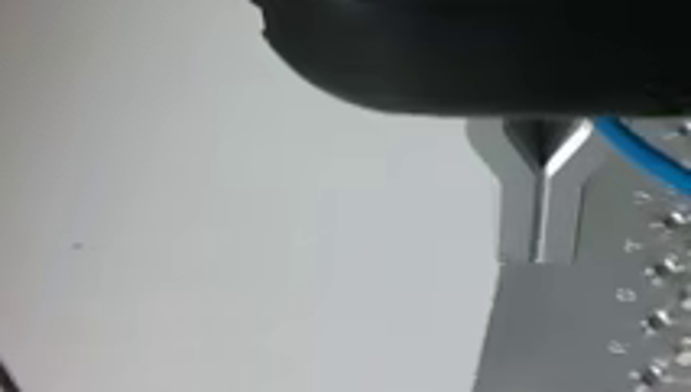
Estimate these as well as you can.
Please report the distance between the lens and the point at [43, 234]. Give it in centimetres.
49 cm

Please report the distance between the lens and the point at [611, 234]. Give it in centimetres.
35 cm

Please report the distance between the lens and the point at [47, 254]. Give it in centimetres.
49 cm

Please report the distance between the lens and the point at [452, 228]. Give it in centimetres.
39 cm

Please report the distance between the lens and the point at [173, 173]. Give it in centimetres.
48 cm

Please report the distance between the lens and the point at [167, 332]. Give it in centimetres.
43 cm

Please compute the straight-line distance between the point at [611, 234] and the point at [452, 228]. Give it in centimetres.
7 cm

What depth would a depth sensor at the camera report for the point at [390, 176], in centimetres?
42 cm

